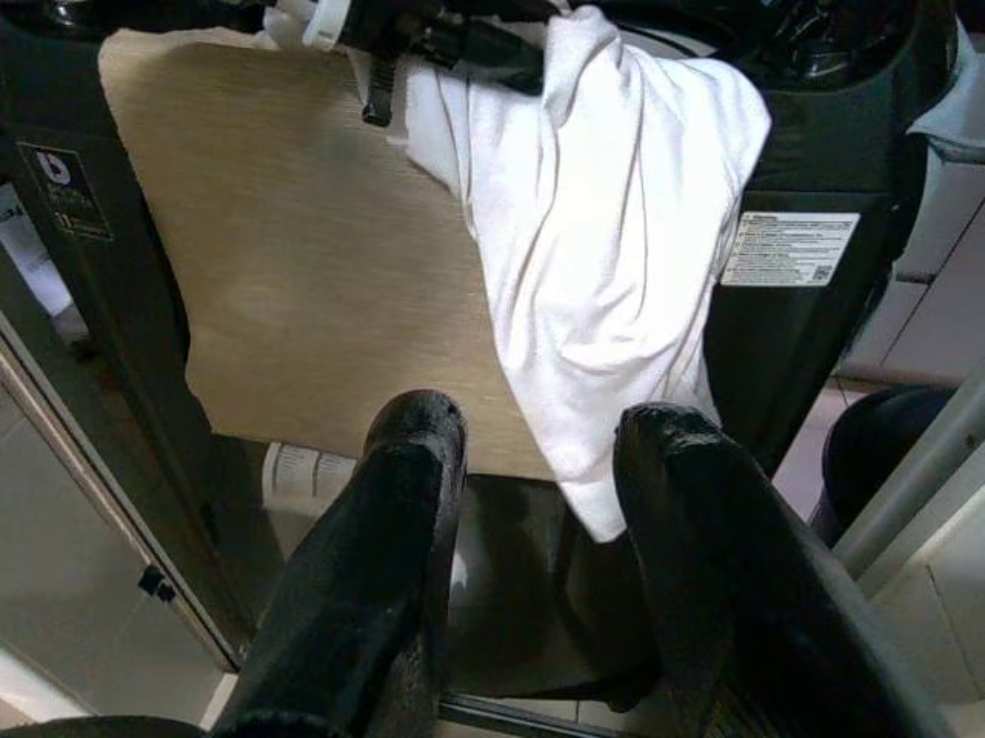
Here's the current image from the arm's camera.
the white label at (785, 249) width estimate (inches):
2.3
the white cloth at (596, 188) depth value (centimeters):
29.6
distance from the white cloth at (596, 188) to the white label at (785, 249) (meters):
0.117
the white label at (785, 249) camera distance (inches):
13.1
